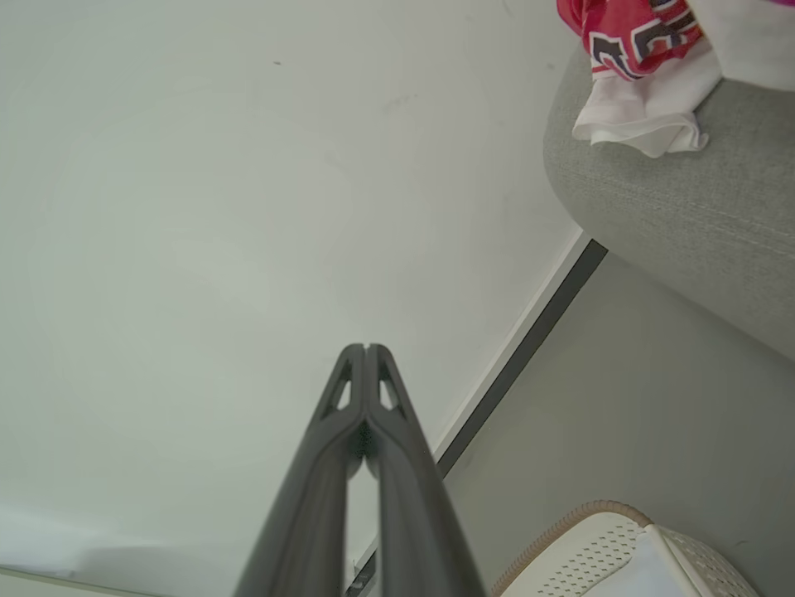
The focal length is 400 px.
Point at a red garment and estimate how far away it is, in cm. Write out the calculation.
Position in the image: (638, 31)
Edges: (582, 40), (697, 40)
Size in pixels = 697 - 582 = 115 px
Real size: about 5.6 cm
Distance = focal length * real size / size in pixels = 400 * 5.6 / 115 = 19.5 cm
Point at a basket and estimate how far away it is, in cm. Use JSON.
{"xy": [580, 552], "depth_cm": 45.2}
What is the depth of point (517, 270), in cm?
68.6
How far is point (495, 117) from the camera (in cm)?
56.3
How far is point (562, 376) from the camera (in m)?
0.70
